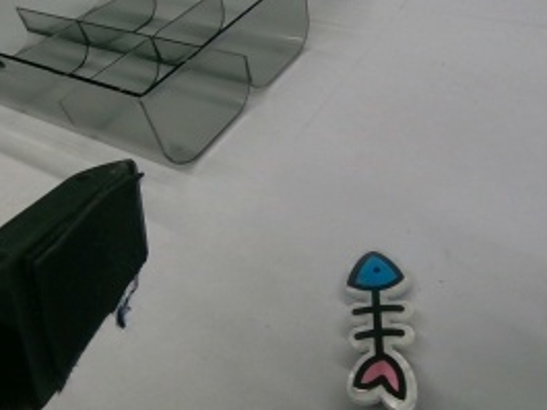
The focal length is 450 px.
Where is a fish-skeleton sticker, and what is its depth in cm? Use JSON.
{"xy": [382, 376], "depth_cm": 11.5}
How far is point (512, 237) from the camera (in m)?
0.155
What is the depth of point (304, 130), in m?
0.207
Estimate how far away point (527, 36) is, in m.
0.246
